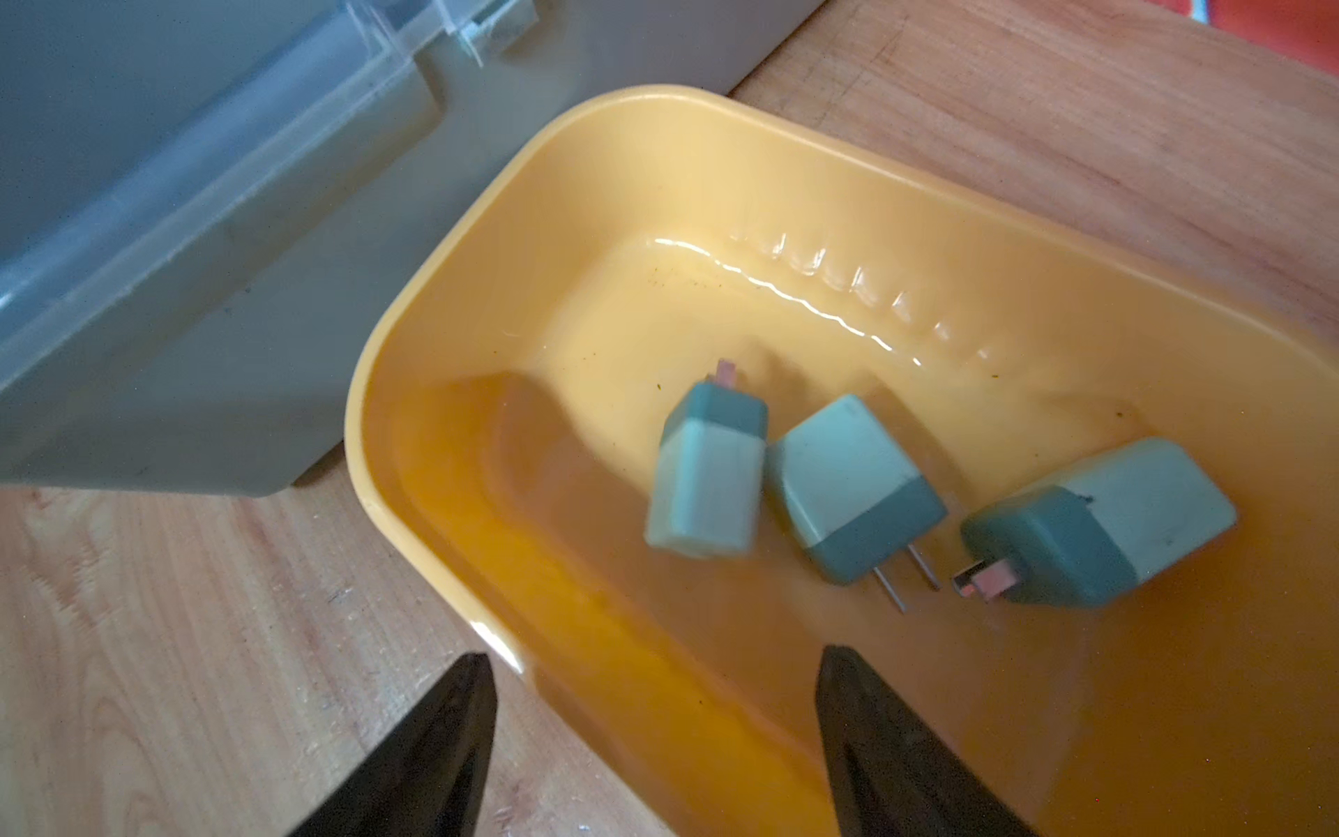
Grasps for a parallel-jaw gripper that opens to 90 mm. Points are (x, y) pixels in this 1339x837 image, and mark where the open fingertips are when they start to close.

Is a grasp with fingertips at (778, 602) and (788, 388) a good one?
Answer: Yes

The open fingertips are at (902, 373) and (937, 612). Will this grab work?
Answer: No

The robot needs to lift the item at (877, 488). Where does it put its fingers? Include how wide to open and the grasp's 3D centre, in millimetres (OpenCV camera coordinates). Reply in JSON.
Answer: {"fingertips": [[774, 597], [794, 390]], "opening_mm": 69, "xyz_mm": [46, 26, 166]}

